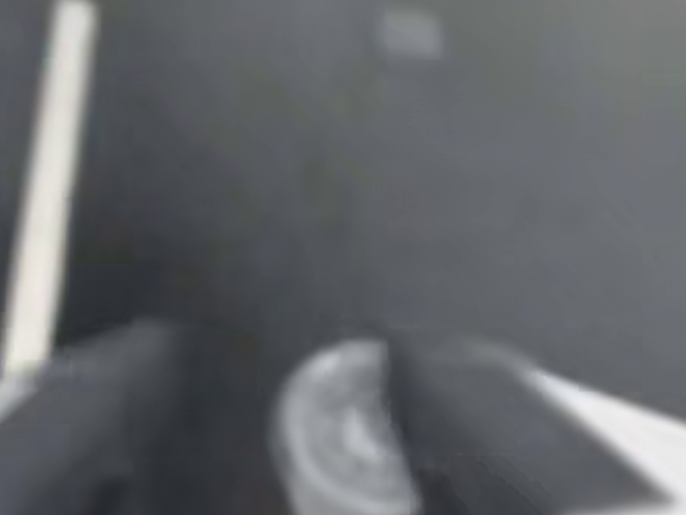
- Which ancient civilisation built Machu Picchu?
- The Inca
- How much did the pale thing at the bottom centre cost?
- Can't tell from the photo.
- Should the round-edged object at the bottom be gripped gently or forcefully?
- Gently
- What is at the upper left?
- It is a long, narrow, off-white strip.
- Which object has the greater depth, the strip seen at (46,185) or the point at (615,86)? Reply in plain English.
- The point at (615,86) sits farther back.
